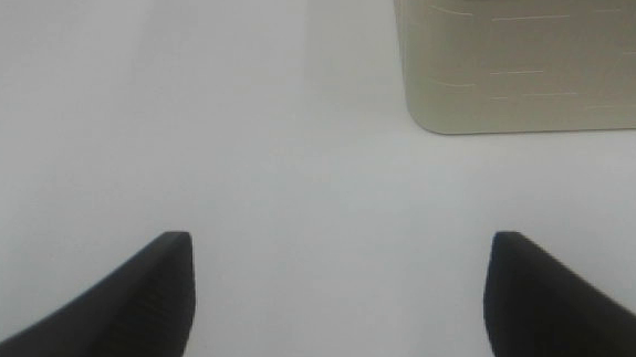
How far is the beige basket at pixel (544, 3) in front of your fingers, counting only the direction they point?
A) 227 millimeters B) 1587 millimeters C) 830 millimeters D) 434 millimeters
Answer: A)
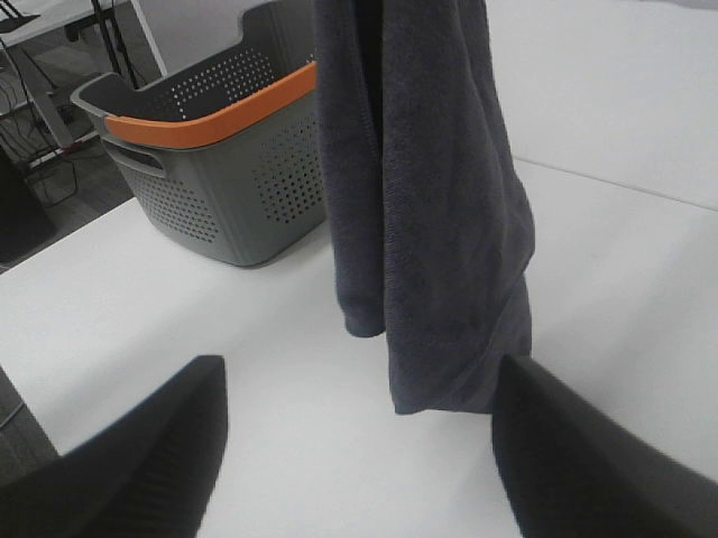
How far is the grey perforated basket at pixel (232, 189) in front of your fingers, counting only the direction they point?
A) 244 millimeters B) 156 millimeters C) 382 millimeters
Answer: C)
